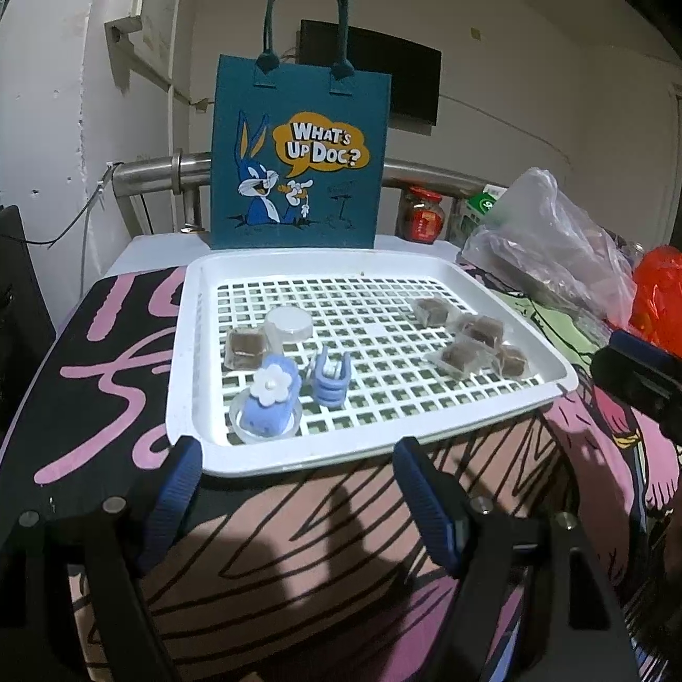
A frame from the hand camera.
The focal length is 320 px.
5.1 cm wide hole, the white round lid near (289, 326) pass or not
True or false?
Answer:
true
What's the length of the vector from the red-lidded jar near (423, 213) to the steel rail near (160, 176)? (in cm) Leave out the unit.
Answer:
45.8
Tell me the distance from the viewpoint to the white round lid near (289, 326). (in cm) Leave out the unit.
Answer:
24.8
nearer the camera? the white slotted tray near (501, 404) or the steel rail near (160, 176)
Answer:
white slotted tray
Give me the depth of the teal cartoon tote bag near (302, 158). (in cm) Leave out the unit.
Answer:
40.6
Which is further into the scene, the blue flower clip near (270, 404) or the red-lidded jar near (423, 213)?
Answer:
red-lidded jar
